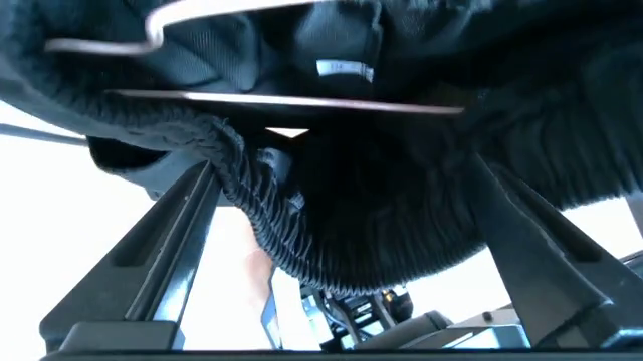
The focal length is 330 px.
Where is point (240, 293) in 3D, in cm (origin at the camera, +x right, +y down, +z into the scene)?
(-30.1, 42.4, 125.4)

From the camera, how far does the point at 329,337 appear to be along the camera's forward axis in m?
1.007

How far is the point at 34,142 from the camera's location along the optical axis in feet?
2.473

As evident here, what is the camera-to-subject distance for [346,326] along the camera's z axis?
95.0 centimetres

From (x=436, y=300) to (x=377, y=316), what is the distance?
195 mm

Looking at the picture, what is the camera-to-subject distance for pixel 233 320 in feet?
4.060

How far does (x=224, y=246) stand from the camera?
126.6 cm

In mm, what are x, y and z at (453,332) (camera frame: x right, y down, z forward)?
(165, 183, 399)

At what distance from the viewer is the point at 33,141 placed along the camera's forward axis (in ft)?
2.463

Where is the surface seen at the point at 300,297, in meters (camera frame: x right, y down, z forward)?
(-0.056, 0.354, 1.012)

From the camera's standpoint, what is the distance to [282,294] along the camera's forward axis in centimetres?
101.0

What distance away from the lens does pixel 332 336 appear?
1.003 metres

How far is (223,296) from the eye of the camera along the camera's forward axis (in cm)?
124.6
